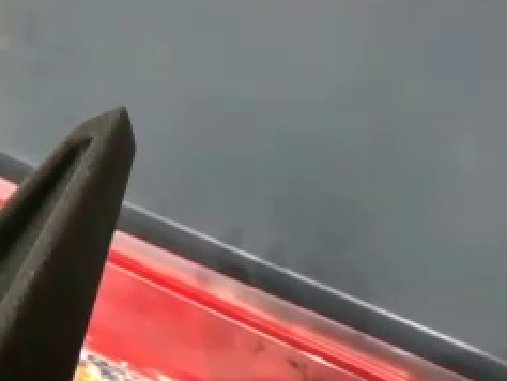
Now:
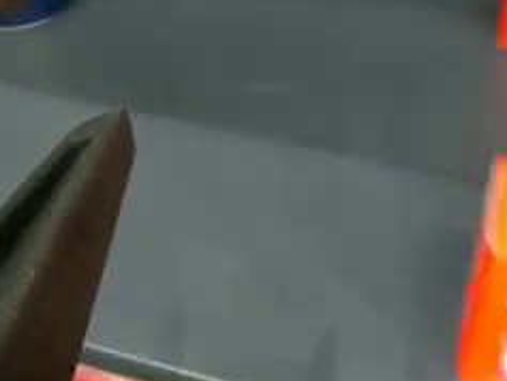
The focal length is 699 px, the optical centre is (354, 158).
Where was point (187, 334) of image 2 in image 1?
out of view
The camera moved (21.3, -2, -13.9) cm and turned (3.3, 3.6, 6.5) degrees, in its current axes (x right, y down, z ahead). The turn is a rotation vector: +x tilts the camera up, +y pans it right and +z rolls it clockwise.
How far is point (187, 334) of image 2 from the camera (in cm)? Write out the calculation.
In image 1: out of view, so can't triangulate
Estimated depth ≈ 30.6 cm
